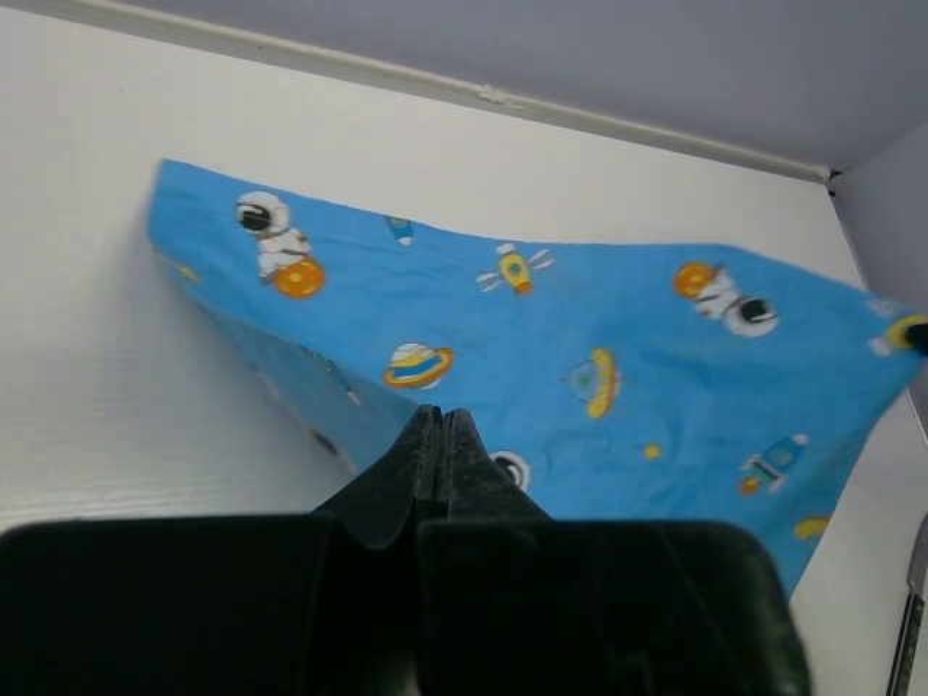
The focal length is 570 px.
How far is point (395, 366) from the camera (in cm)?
39.0
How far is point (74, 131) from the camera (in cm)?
35.4
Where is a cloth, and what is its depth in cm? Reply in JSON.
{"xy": [643, 380], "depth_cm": 44.5}
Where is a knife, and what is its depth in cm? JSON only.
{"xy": [904, 674], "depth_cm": 49.7}
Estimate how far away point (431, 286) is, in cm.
42.5
